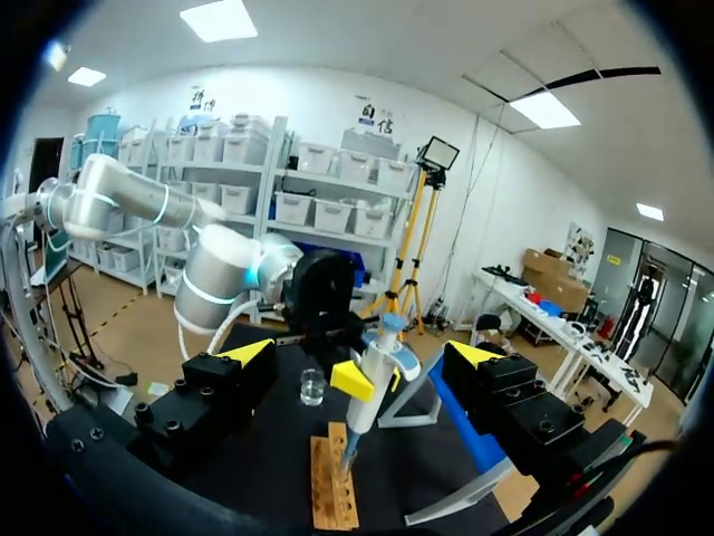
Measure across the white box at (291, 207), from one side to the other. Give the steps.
Actual size ≈ 22.0 cm
Opposite edges: (289, 222), (294, 194)
Size in the image = √((294 - 289)² + (222 - 194)²) = 28 px
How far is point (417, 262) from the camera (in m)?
2.125
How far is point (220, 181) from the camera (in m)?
2.002
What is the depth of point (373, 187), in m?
1.785
